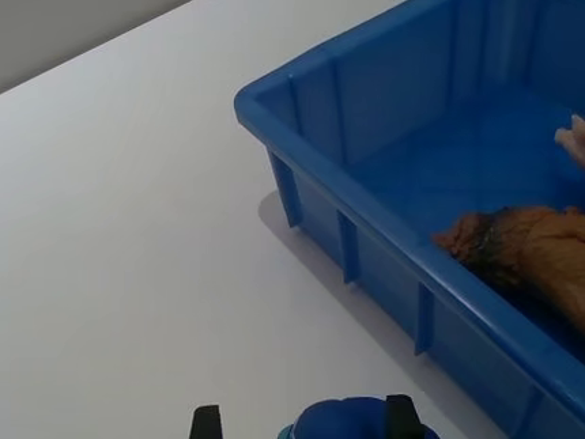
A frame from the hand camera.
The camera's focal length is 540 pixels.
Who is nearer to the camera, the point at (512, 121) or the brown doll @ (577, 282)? the brown doll @ (577, 282)
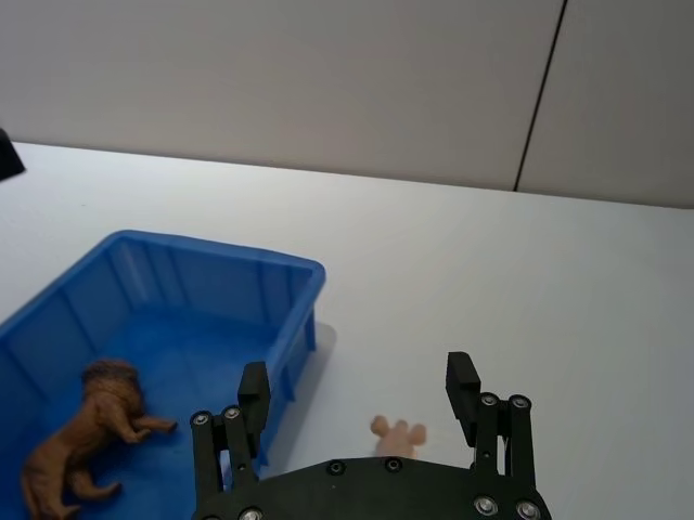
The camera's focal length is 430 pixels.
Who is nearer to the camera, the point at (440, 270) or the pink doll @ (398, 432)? the pink doll @ (398, 432)
